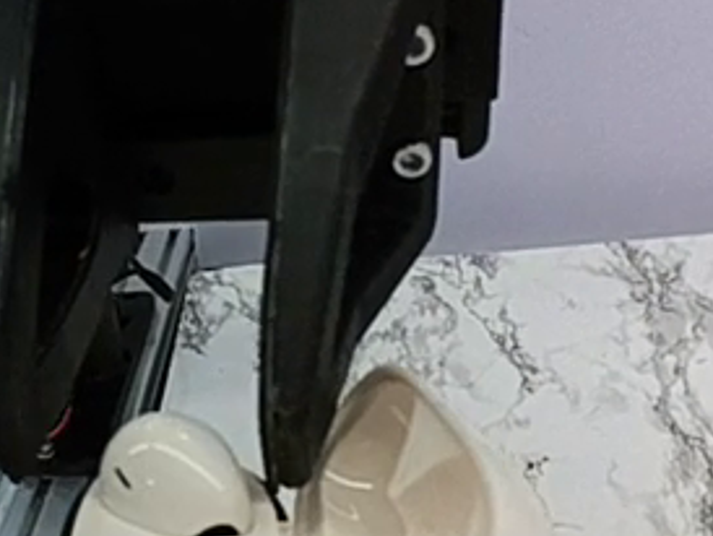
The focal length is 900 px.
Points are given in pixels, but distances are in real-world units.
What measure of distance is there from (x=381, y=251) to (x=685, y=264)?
585mm

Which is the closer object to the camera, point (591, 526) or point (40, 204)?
point (40, 204)

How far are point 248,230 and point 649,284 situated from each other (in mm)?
336

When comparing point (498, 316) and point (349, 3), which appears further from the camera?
point (498, 316)

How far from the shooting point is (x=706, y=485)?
0.461 metres

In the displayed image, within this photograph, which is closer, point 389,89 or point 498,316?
point 389,89

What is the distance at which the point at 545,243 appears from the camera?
2.573 ft

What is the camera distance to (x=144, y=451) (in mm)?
85

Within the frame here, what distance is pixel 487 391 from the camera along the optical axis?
55.0cm

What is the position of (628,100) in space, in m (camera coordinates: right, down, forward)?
(0.232, -0.137, 0.728)

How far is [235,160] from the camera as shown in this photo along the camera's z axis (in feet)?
0.522

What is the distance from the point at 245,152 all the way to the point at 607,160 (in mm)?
642

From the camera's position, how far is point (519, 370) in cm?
56.6

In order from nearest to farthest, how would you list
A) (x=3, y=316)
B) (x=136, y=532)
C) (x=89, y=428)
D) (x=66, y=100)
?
(x=136, y=532)
(x=3, y=316)
(x=66, y=100)
(x=89, y=428)

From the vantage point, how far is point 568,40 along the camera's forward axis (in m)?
0.702

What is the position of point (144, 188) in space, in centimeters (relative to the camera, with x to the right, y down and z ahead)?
(-3.9, -1.5, 16.2)

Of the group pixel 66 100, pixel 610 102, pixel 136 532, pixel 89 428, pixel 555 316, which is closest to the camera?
pixel 136 532

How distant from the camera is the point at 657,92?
28.57 inches

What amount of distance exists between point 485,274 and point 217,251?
0.238m

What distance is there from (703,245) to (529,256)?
0.148 metres

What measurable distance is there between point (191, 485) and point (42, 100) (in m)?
0.062

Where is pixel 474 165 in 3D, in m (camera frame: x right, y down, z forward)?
(0.100, -0.085, 0.747)

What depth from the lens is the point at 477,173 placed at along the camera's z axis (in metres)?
0.752
